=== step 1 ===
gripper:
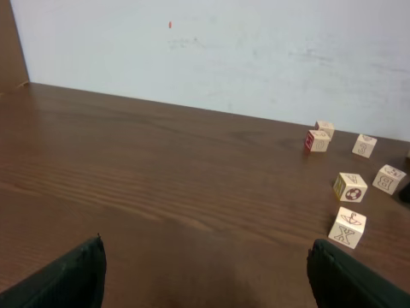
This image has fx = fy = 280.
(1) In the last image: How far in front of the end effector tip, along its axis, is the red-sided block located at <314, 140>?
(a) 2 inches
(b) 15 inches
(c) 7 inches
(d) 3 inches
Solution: b
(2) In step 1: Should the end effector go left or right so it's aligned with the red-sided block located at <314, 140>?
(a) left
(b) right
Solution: b
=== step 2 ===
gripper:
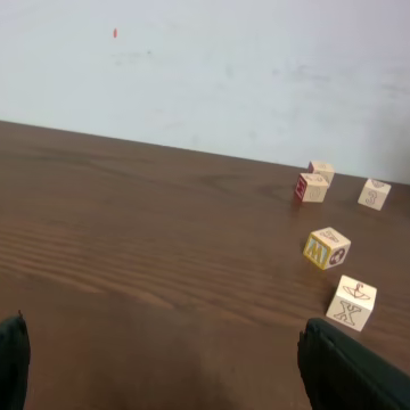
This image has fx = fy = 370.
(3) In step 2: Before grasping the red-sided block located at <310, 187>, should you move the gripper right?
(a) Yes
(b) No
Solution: a
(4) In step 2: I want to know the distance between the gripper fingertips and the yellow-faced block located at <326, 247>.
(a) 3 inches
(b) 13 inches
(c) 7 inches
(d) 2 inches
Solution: b
